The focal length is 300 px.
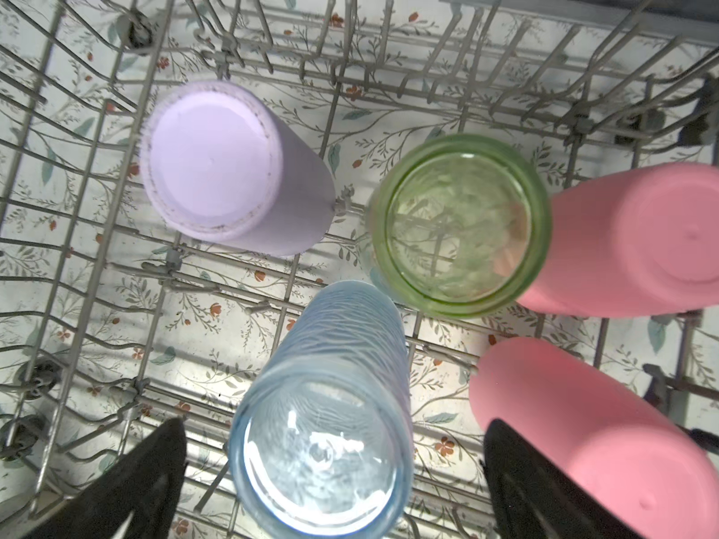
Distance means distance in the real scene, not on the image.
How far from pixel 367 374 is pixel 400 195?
5.9cm

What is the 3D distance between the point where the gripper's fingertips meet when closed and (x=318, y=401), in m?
0.01

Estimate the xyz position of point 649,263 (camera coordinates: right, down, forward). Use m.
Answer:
(0.120, -0.002, 0.137)

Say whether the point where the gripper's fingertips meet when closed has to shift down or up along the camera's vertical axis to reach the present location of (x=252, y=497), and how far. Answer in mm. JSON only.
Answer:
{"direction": "down", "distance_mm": 29}

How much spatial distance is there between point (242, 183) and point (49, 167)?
0.35 metres

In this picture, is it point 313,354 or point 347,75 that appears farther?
point 347,75

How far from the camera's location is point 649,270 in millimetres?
137

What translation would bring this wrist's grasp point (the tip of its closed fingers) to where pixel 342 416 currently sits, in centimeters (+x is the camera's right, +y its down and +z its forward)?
(0.2, -0.2, 0.9)

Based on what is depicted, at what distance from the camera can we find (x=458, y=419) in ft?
0.91

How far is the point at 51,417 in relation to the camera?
279 mm

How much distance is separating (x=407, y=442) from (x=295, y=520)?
0.164 ft

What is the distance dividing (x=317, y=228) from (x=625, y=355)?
282 millimetres

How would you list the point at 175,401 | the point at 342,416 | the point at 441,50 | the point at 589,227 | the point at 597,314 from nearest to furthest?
the point at 342,416 < the point at 589,227 < the point at 597,314 < the point at 175,401 < the point at 441,50

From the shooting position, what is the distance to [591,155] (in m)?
0.29

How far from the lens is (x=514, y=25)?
0.30 m

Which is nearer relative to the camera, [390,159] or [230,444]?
[230,444]

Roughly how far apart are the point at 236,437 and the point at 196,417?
0.21m

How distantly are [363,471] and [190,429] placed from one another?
246 mm

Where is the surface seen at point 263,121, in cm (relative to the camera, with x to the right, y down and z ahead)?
(-3.8, -5.5, 11.6)

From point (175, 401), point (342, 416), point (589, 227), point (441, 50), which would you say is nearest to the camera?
point (342, 416)

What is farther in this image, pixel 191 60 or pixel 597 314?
pixel 191 60

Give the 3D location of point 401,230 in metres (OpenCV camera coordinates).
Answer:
(0.014, -0.013, 0.109)

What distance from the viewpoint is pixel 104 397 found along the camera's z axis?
280 mm

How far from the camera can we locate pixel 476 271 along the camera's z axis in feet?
0.36

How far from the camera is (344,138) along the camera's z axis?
29.5 cm

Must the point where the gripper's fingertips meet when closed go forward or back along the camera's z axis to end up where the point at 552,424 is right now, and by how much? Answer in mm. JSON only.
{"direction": "forward", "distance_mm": 53}

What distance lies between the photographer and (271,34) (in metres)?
0.30
